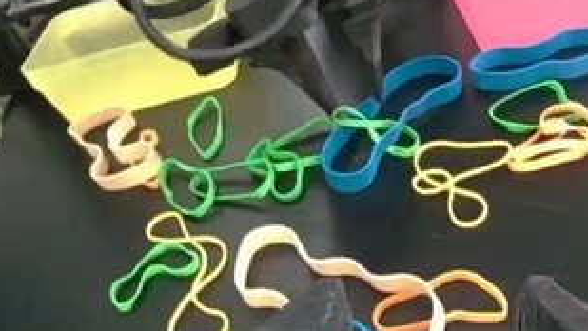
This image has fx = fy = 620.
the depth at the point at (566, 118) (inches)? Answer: 16
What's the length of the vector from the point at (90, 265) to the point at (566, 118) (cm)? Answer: 35
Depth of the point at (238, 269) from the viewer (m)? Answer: 0.39
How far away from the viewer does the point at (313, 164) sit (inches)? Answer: 18
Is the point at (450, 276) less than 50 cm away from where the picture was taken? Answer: yes
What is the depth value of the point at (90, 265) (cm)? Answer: 46
